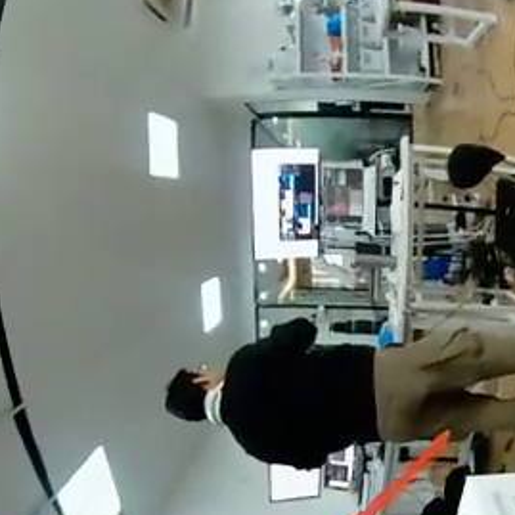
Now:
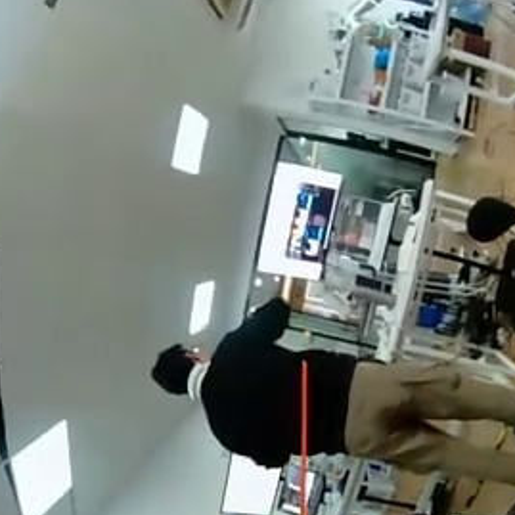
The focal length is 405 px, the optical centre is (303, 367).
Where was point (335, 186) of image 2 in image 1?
[314, 161]
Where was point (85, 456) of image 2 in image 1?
[128, 476]
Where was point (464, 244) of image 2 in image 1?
[453, 191]
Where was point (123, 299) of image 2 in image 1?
[132, 315]
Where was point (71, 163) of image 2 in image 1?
[51, 198]
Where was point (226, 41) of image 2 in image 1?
[175, 41]
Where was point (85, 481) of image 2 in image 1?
[133, 500]
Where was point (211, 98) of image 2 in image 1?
[174, 100]
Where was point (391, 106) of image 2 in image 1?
[354, 69]
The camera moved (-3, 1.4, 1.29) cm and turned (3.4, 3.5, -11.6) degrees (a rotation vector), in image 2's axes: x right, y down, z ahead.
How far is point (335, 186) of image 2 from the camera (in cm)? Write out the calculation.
Same point in image 1: (314, 161)
Lens distortion: too large to triangulate
Depth ≈ 195.8 cm
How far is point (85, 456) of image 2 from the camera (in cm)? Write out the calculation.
Same point in image 1: (128, 476)
Lens distortion: too large to triangulate
Depth ≈ 284.4 cm
